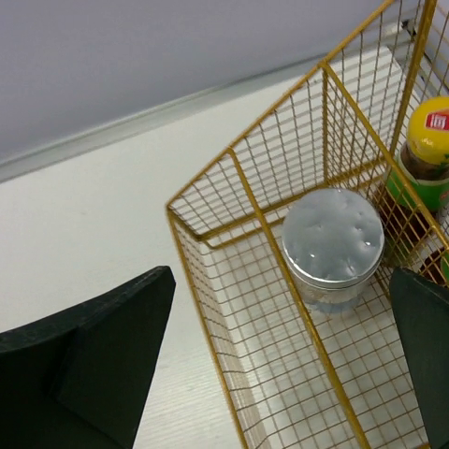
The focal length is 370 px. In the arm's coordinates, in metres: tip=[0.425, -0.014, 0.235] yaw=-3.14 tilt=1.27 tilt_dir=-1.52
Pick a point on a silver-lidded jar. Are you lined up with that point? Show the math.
Silver-lidded jar: pixel (332, 245)
Spot straight below the gripper: (299, 309)
Error right in the image: about 0.021 m
Error up in the image: about 0.029 m
Image right, in the arm's axes = (cos(yaw), sin(yaw)) = (cos(-3.14), sin(-3.14)) = (-1.000, -0.002)
Image up, in the arm's axes = (-sin(yaw), cos(yaw)) = (0.002, -1.000)
Move = error right * image right + error up * image up = 0.021 * (-1.000, -0.002) + 0.029 * (0.002, -1.000) = (-0.021, -0.029) m
Target = tip + move = (0.425, -0.014) + (-0.021, -0.029) = (0.404, -0.043) m
Distance to move = sqrt((-0.021)^2 + (-0.029)^2) = 0.036 m
Lined up (within 0.02 m)? 0.036 >= 0.02, so no
